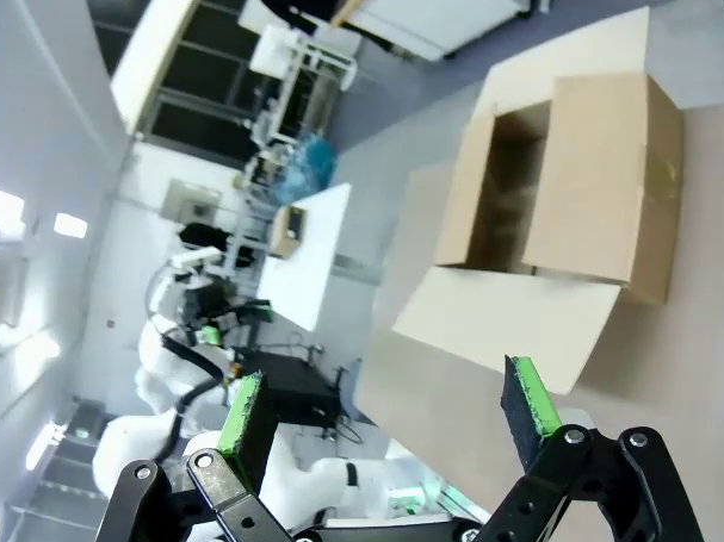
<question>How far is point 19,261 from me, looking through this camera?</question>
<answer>Around 2.58 m.</answer>
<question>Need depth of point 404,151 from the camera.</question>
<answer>Around 2.98 m.</answer>
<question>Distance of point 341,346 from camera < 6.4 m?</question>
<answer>Yes.</answer>
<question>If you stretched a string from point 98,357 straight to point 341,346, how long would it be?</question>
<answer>Around 3.43 m.</answer>
